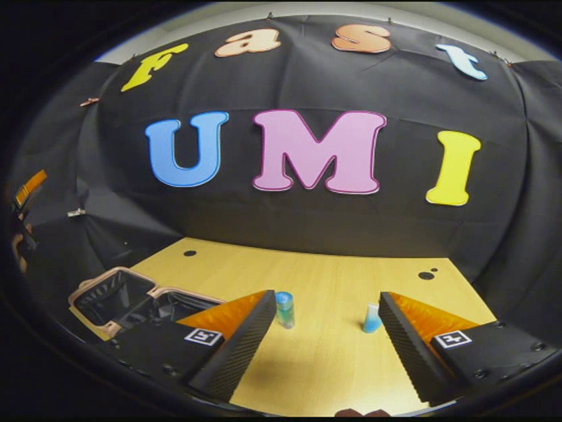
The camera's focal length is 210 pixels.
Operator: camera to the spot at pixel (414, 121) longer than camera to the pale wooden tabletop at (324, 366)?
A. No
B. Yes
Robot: B
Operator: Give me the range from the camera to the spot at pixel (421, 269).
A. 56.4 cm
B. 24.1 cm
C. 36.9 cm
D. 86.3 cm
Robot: A
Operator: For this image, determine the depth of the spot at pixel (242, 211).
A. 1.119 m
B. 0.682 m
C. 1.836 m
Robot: B
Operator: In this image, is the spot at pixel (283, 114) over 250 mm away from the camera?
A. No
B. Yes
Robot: B
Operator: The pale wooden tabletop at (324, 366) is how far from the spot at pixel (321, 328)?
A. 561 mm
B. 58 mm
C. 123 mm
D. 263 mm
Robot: C
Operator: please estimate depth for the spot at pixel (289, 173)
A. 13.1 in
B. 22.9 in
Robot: B
